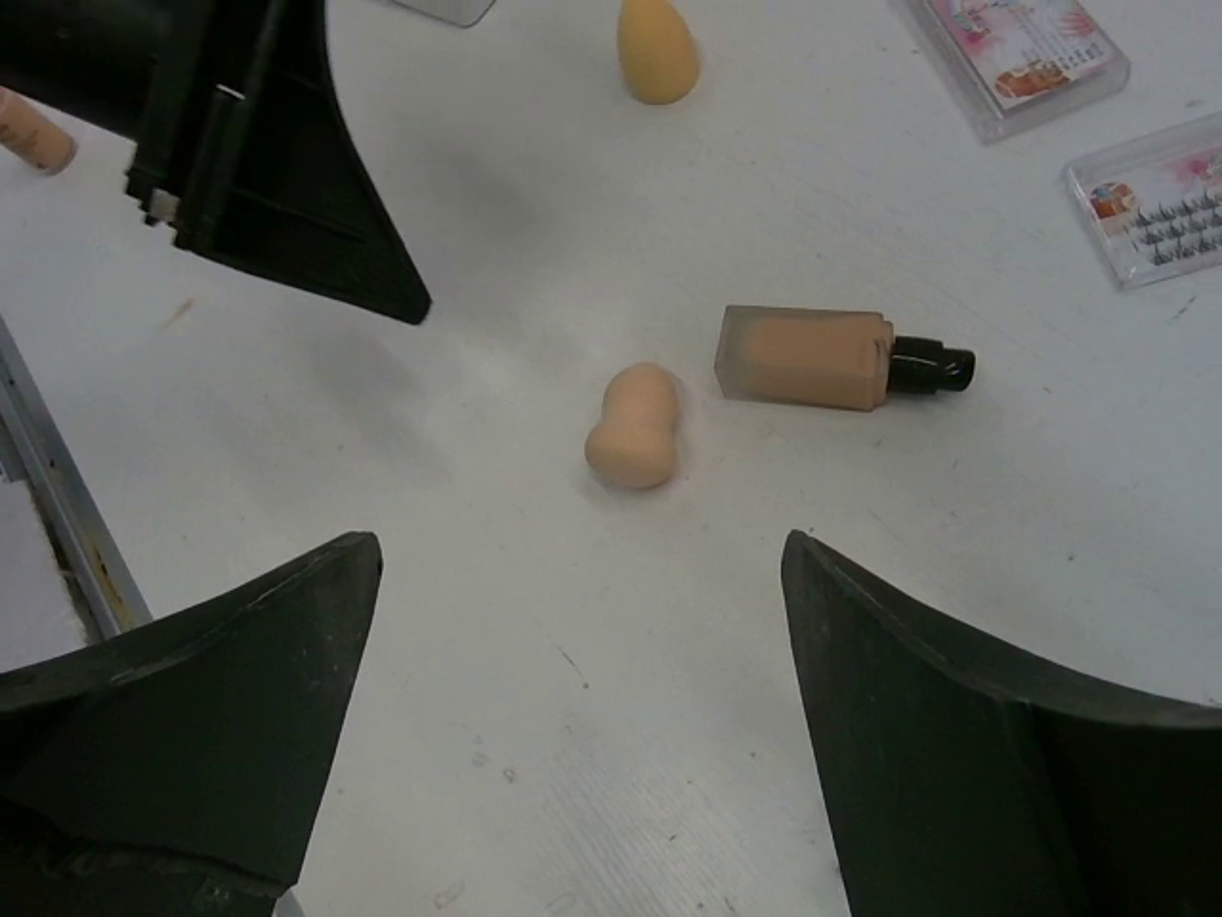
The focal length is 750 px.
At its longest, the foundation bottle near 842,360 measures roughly 9.9 centimeters.
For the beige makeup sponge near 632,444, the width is 3.3 centimeters.
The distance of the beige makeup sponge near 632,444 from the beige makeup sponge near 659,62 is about 22.1 centimeters.
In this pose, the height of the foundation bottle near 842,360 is 3.1 centimeters.
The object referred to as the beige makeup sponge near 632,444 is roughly 5.4 centimeters long.
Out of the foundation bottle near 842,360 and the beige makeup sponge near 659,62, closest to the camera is the foundation bottle.
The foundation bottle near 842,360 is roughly 3.9 centimeters across.
